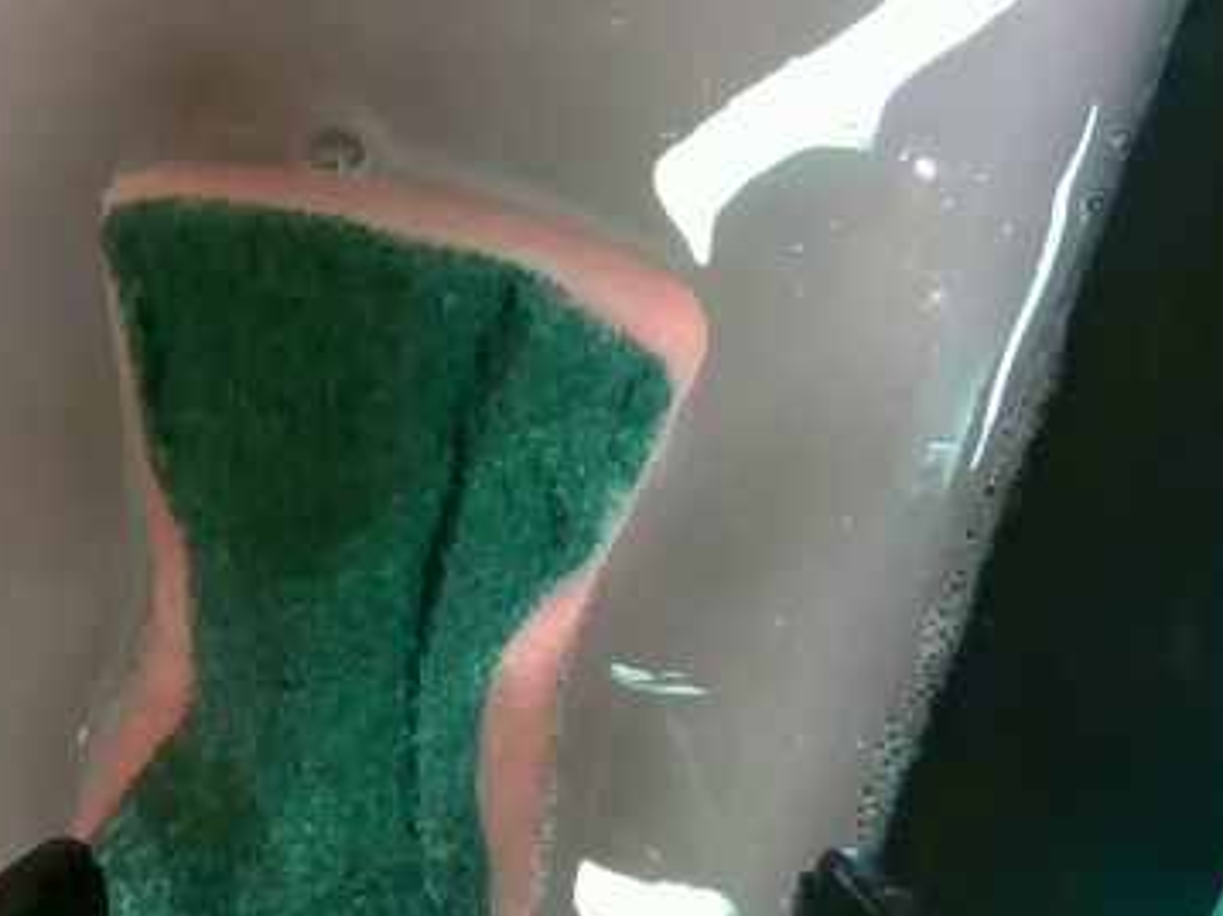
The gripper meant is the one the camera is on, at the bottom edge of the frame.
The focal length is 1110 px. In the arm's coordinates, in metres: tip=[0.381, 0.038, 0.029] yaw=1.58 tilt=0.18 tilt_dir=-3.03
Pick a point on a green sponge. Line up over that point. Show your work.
Green sponge: pixel (404, 418)
Where the gripper would land: (441, 859)
Error right in the picture ≈ -0.004 m
Error up in the picture ≈ 0.041 m
Picture right, in the arm's axes = (cos(yaw), sin(yaw)) = (cos(1.58), sin(1.58)) = (-0.009, 1.000)
Picture up, in the arm's axes = (-sin(yaw), cos(yaw)) = (-1.000, -0.009)
Move = error right × picture right + error up × picture up = -0.004 × (-0.009, 1.000) + 0.041 × (-1.000, -0.009) = (-0.041, -0.004) m
Goal = tip + move = (0.381, 0.038) + (-0.041, -0.004) = (0.340, 0.034) m
Distance to move = √((-0.041)² + (-0.004)²) = 0.041 m
Lined up before the move (within 0.02 m)? 0.041 ≥ 0.02, so no
